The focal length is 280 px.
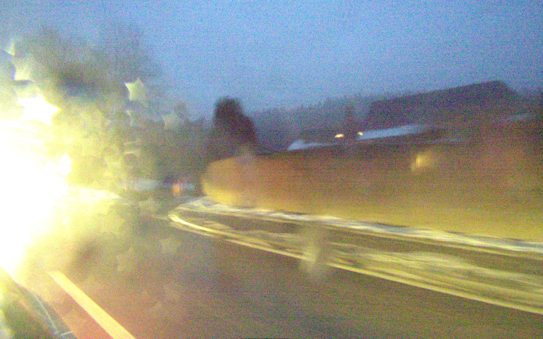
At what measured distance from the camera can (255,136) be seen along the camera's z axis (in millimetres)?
21051

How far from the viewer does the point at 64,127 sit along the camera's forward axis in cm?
2447

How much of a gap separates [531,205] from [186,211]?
9188 mm

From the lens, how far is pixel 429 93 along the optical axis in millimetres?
6225

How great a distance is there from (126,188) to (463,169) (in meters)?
37.6

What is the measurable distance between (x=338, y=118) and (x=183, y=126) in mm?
68855

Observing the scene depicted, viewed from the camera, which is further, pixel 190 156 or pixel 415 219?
pixel 190 156

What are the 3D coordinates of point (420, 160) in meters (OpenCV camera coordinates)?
(3.20, -0.16, 5.90)

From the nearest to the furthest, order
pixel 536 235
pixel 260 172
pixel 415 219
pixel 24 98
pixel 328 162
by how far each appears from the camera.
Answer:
pixel 536 235, pixel 415 219, pixel 328 162, pixel 260 172, pixel 24 98

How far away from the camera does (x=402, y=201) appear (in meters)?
6.19

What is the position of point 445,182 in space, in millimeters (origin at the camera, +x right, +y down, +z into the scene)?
(3542, 267, 5626)

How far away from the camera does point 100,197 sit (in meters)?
18.9

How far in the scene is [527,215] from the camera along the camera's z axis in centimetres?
484

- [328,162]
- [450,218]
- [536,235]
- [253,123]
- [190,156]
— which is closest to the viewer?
[536,235]

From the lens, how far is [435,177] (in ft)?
18.9

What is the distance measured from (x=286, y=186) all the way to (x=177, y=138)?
2222 inches

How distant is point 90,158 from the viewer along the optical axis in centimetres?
2595

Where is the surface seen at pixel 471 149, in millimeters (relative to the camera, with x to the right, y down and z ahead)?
(3827, -354, 5297)

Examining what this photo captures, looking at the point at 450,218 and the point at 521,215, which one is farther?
the point at 450,218

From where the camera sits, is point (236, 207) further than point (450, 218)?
Yes

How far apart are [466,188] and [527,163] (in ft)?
3.17

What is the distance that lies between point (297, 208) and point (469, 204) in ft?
13.4

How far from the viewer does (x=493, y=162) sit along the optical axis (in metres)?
5.12
